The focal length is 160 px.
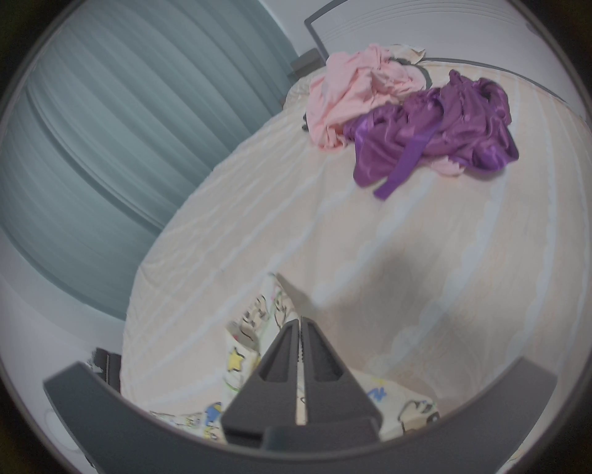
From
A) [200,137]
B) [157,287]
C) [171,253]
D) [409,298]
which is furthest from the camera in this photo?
[200,137]

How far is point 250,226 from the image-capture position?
267mm

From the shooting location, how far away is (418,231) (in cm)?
12.2

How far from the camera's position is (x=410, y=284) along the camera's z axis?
0.108 meters

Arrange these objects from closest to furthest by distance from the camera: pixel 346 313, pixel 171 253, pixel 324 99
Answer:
pixel 346 313 → pixel 324 99 → pixel 171 253

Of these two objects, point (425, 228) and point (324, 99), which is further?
point (324, 99)

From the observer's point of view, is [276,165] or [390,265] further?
[276,165]

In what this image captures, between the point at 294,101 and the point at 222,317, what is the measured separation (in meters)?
1.059

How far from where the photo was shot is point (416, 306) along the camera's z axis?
9.7cm

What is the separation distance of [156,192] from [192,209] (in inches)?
28.73

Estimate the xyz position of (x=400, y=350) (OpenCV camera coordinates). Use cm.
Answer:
(7.5, 8.1, 8.7)

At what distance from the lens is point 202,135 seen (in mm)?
896

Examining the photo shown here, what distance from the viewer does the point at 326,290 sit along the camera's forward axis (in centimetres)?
14.3

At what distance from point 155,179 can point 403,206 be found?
1.398 metres

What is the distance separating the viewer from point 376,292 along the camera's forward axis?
0.119 m

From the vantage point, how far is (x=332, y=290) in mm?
140

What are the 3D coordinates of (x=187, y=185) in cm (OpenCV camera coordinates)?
(-80.8, -38.8, 101.6)

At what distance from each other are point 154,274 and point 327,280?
70.6 centimetres

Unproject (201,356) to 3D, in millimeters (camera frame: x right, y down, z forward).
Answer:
(-138, 173, 177)

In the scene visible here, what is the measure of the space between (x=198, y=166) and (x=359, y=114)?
117.4cm

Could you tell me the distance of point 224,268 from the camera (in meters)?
0.248

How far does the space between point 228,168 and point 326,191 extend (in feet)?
1.827

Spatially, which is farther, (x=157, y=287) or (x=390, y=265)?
(x=157, y=287)
